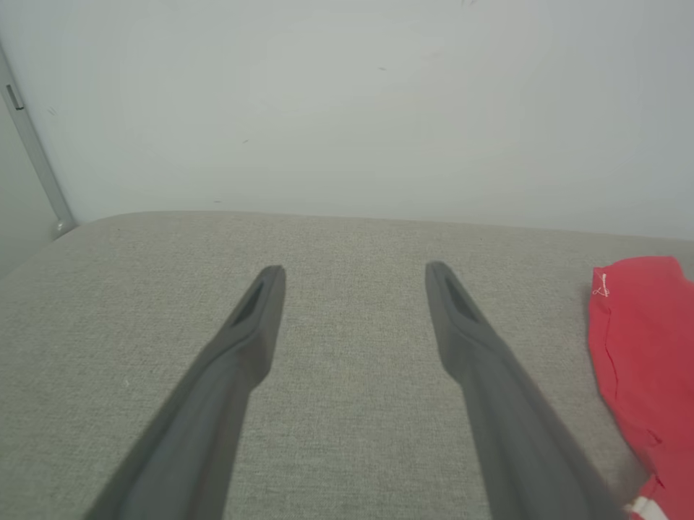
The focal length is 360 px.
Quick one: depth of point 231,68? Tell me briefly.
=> Estimated at 50.9 centimetres.
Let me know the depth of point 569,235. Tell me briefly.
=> Maybe 42.7 centimetres.
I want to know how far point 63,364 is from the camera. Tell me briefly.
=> 25.7 centimetres.
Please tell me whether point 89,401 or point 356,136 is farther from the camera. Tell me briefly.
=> Point 356,136 is further.
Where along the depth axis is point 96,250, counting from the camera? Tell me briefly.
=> Point 96,250 sits about 38.4 centimetres away.
